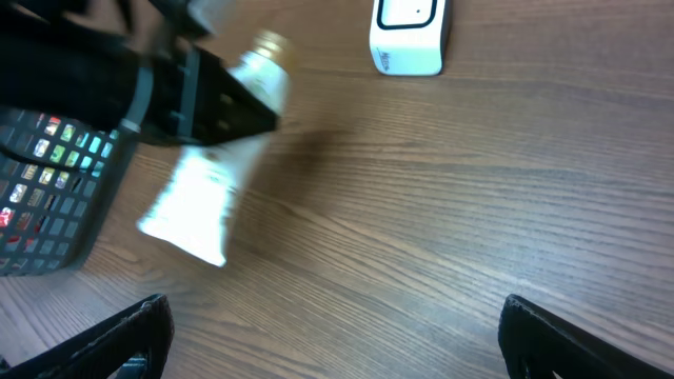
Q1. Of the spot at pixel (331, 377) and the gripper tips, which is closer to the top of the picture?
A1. the gripper tips

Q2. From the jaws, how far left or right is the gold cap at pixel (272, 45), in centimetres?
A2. left by 6.1

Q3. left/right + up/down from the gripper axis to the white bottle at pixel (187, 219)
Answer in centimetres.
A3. left by 12.9 / down by 7.8

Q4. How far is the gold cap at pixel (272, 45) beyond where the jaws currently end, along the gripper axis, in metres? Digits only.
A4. 0.280

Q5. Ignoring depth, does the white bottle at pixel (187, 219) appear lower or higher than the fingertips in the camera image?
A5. higher

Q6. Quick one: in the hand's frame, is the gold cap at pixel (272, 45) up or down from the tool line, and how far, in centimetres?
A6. up by 6.0

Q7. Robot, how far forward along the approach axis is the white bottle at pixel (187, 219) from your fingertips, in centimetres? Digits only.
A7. 18.7

